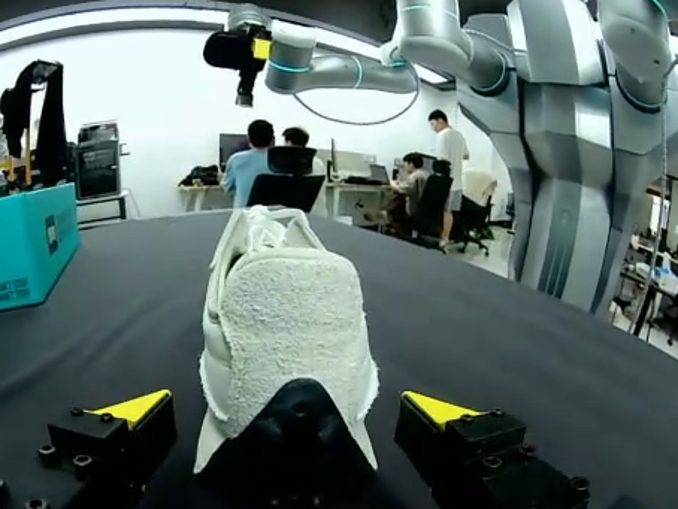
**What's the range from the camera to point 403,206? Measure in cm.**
About 356.5 centimetres

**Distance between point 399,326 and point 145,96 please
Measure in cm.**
About 317.9 centimetres

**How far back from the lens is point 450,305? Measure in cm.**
About 36.5 centimetres

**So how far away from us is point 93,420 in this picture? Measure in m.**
About 0.054 metres

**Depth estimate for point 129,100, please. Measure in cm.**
About 223.7 centimetres

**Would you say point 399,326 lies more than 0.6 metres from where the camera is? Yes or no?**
No

